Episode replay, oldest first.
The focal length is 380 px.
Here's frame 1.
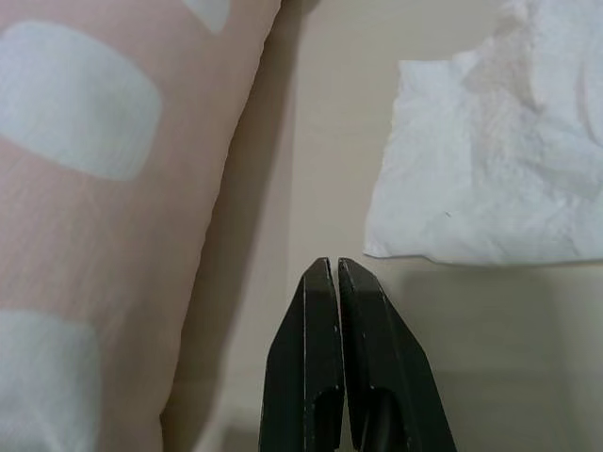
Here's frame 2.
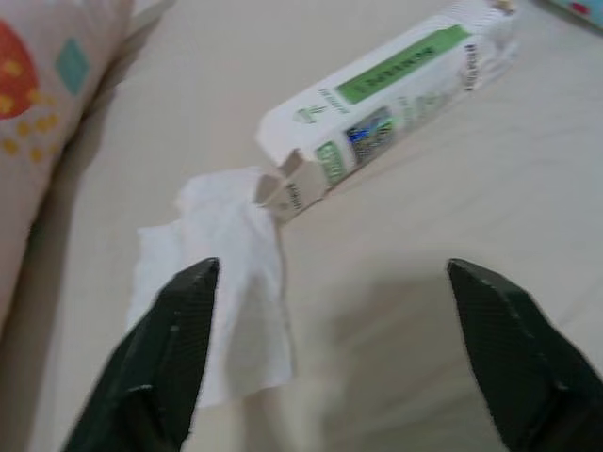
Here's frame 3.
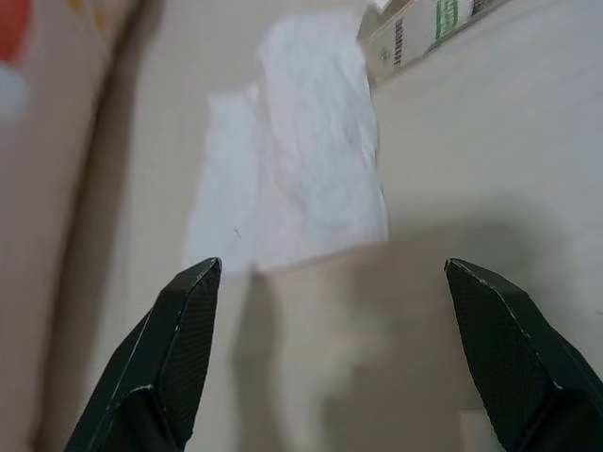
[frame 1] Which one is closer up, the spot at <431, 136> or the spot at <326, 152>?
spot at <431, 136>
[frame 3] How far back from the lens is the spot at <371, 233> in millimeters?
122
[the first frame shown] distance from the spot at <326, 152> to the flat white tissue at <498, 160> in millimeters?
64
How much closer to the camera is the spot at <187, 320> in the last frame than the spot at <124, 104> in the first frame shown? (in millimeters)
24
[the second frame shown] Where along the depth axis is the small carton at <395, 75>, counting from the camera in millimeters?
181
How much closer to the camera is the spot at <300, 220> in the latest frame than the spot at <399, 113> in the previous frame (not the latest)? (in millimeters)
50
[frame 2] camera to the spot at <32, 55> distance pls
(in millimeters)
262
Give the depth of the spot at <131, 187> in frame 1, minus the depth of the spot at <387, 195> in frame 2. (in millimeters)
-83
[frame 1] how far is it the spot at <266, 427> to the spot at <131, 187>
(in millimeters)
68
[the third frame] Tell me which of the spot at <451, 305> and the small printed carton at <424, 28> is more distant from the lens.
small printed carton at <424, 28>
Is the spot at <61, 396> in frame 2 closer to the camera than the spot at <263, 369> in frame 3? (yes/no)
No
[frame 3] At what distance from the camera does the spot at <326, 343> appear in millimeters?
119
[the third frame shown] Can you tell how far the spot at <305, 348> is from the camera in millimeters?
121
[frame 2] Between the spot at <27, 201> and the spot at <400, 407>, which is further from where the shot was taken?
spot at <27, 201>
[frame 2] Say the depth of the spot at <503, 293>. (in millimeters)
83
